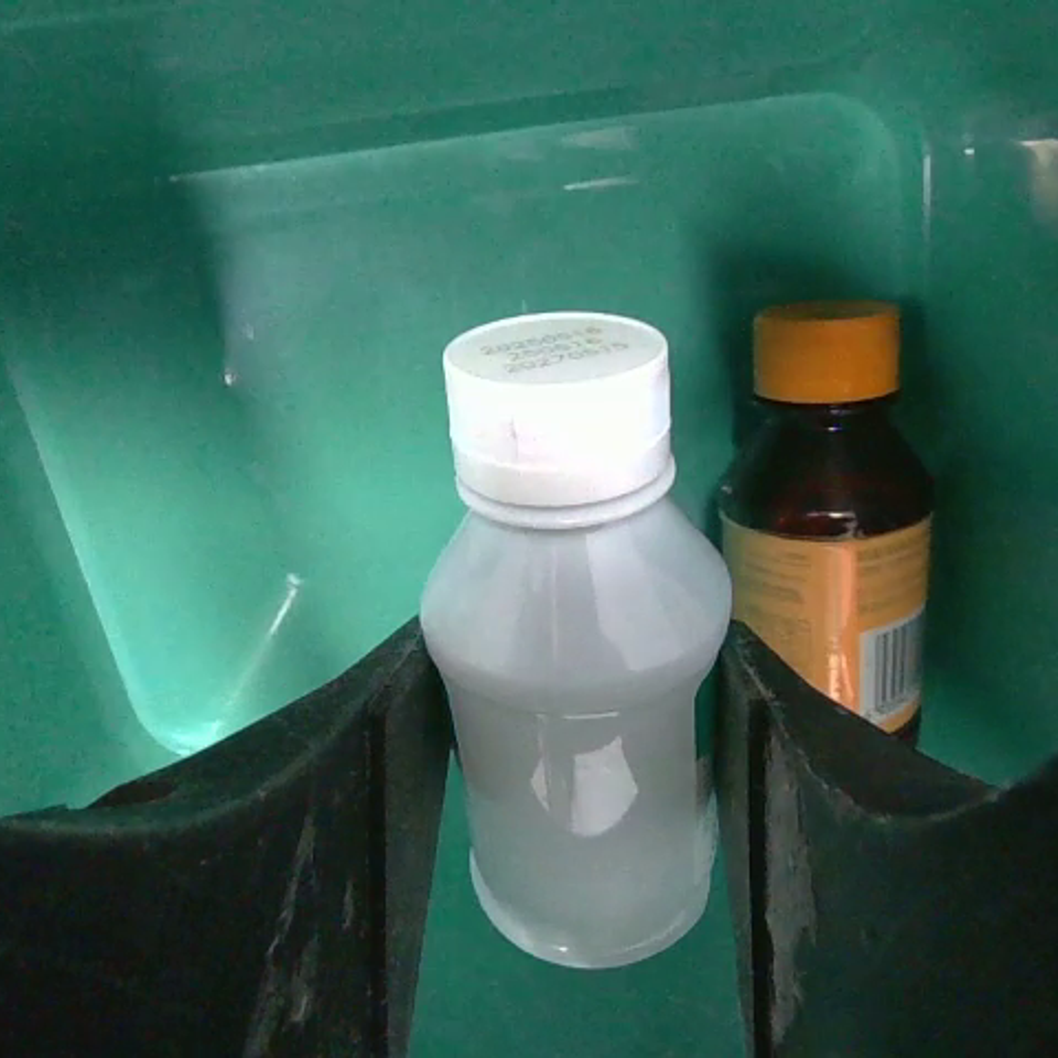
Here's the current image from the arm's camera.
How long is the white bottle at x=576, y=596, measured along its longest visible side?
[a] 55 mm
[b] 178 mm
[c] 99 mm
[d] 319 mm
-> c
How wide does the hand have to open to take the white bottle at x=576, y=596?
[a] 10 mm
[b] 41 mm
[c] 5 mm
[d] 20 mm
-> b
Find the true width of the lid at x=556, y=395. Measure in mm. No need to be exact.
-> 27 mm
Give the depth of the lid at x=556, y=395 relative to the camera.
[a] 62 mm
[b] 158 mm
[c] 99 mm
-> c
